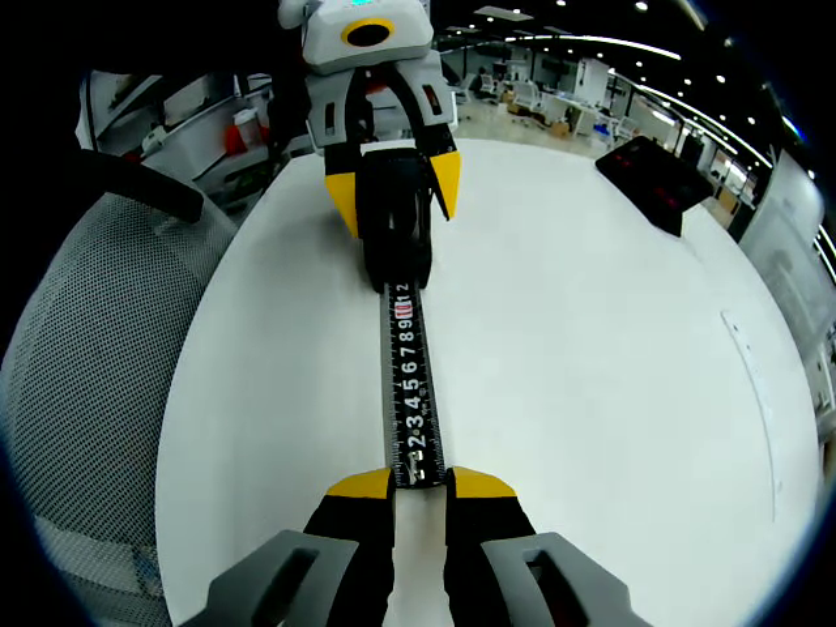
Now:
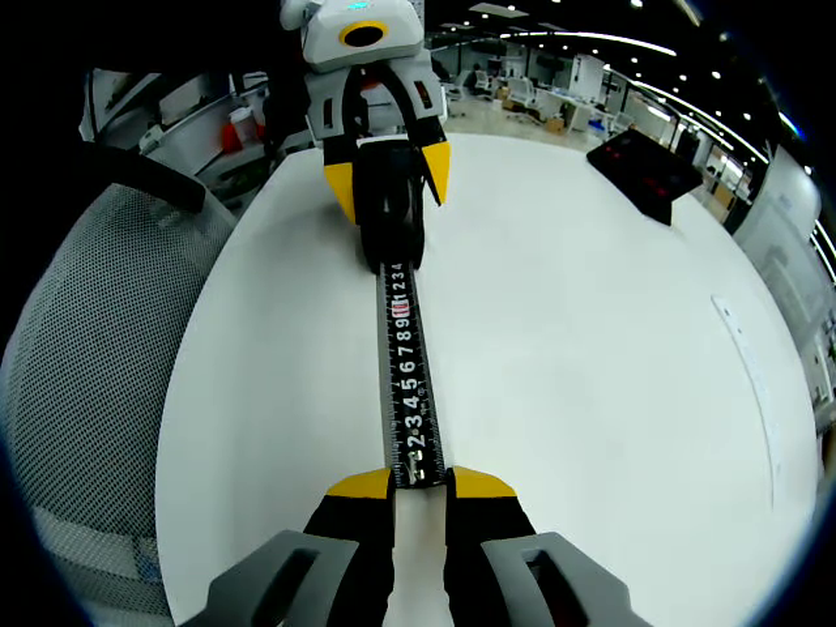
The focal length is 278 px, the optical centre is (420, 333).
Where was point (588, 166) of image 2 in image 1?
[597, 174]
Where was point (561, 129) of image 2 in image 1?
[565, 134]
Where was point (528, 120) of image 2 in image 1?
[533, 124]
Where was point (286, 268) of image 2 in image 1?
[287, 279]
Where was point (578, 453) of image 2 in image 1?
[583, 477]
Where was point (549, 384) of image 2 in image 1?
[556, 406]
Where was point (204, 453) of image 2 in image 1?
[203, 469]
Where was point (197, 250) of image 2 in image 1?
[196, 258]
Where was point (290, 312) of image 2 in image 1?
[290, 326]
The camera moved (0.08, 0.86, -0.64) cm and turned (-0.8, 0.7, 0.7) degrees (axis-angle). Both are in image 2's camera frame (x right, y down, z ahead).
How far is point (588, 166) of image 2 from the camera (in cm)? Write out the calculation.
In image 1: (597, 174)
Lens distortion: too large to triangulate
Depth by eye ≈ 35.2 cm
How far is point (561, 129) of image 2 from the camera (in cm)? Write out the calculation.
In image 1: (565, 134)
Lens distortion: too large to triangulate
Depth by eye ≈ 272.6 cm
